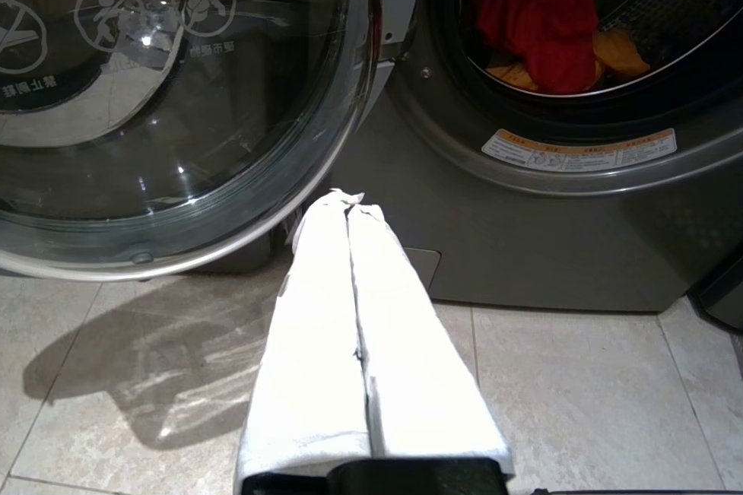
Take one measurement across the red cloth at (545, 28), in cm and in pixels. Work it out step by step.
Actual span ~ 16.5 cm
Endpoints: (477, 28), (596, 28)
Span in pixels = 596 - 477 = 119 px
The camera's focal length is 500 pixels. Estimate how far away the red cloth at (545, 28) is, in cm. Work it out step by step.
Distance = focal length * actual span / span in pixels = 500 * 16.5 / 119 = 69.3 cm
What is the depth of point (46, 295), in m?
0.89
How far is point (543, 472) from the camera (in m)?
0.71
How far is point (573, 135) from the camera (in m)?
0.64
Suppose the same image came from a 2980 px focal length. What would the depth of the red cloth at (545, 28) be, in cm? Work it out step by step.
Distance = focal length * actual span / span in pixels = 2980 * 16.5 / 119 = 413.2 cm
